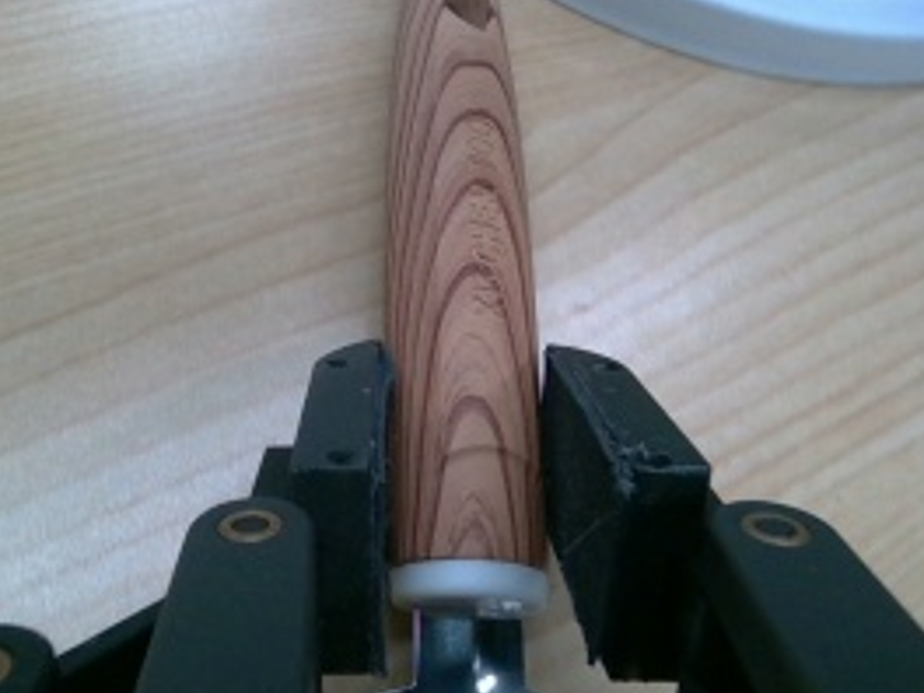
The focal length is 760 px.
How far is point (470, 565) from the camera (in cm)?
8.1
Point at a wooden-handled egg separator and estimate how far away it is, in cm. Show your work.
Location: (463, 327)
Edges: (389, 300), (529, 296)
Apparent size = √((529 − 389)² + (300 − 296)²) = 140 px
True size ≈ 1.8 cm
Depth = focal length × true size / apparent size = 760 × 1.8 / 140 = 9.8 cm
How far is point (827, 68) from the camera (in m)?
0.152
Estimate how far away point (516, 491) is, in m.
0.086
